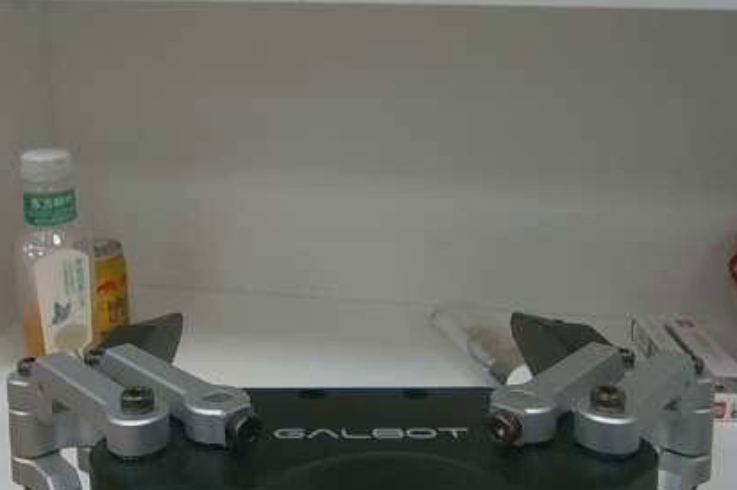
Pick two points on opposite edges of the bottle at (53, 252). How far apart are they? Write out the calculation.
Physical span ≈ 5.8 cm
Opposite edges: (16, 252), (90, 252)
Apparent span = 90 − 16 = 74 px
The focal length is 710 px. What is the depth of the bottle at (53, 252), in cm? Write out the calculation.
Depth = focal length × physical span ÷ apparent span = 710 × 5.8 ÷ 74 = 55.6 cm
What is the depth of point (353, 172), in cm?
74.5
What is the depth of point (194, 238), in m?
0.79
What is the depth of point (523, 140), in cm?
71.0
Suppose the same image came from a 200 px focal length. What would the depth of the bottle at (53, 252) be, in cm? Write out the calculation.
Depth = focal length × physical span ÷ apparent span = 200 × 5.8 ÷ 74 = 15.7 cm
